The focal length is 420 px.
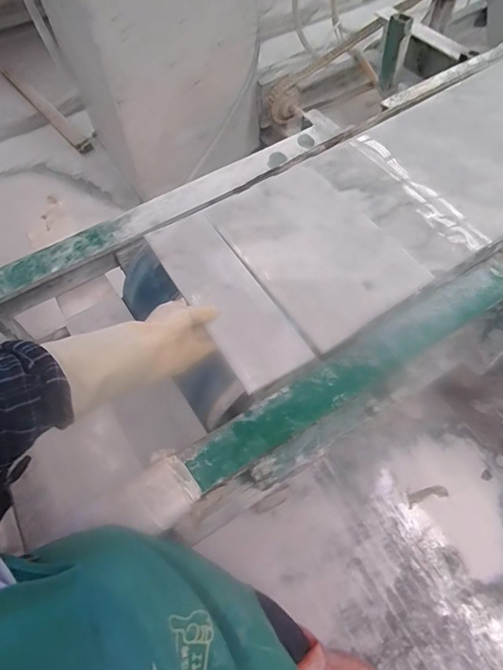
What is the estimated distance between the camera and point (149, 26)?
3.900 feet

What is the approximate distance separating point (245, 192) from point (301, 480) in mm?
823

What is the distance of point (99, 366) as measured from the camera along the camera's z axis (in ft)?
1.41

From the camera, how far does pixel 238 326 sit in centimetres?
56.0

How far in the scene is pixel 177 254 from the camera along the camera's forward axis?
0.62m

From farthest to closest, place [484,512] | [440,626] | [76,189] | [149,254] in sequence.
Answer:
[76,189], [484,512], [440,626], [149,254]

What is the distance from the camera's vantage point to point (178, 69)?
4.377 feet

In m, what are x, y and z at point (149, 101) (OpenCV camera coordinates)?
(-0.340, -0.776, 1.408)

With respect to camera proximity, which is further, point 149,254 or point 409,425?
point 409,425

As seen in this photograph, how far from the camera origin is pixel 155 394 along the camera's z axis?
0.60 meters

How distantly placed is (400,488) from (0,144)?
2218 mm

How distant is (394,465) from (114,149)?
5.126ft

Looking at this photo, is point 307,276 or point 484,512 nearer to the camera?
point 307,276

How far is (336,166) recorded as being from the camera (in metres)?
0.70

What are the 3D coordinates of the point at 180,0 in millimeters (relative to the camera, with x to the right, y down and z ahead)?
(-198, -935, 1183)

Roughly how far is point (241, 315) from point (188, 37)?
112.2 centimetres

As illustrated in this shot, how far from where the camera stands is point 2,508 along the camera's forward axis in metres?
0.46

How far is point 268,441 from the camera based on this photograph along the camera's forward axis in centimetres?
51.7

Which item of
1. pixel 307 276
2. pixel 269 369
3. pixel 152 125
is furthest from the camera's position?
pixel 152 125

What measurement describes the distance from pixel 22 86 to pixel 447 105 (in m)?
2.07

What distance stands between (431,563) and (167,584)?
2.884ft

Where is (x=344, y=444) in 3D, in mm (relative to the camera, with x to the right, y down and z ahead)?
(271, 317, 1232)

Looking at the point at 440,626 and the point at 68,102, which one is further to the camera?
the point at 68,102
